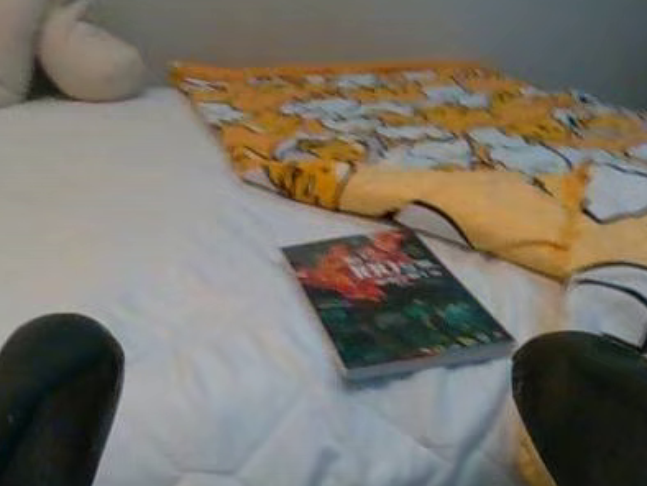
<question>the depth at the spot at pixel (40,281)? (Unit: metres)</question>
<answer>It's roughly 0.586 m from the lens.</answer>
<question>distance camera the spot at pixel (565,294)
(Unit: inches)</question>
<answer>Roughly 21.8 in from the viewpoint.</answer>
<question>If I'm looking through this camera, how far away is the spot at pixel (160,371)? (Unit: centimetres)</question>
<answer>The camera is 47.5 cm from the spot at pixel (160,371).</answer>
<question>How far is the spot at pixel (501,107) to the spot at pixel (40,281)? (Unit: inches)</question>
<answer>Around 35.8 in, point to point.</answer>
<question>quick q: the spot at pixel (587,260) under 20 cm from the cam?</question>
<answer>No</answer>
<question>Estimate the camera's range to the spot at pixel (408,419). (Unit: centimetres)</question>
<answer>About 46.8 cm from the camera.</answer>
